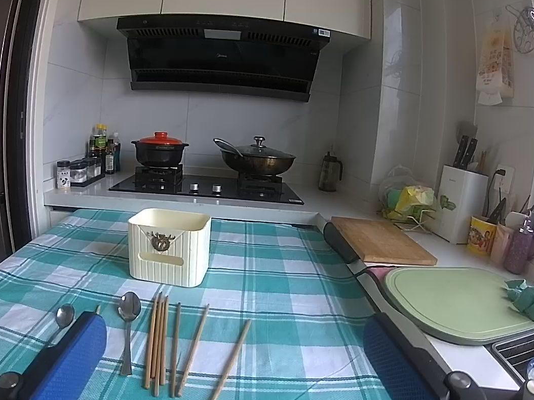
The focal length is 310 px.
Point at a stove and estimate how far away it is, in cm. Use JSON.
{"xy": [147, 180], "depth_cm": 126.5}
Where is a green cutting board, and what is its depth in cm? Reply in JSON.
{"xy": [460, 306], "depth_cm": 45.2}
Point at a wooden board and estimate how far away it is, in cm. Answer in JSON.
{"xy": [378, 242], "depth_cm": 75.0}
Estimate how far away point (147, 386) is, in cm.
35.5
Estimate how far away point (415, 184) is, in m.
0.979
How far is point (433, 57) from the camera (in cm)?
88.4
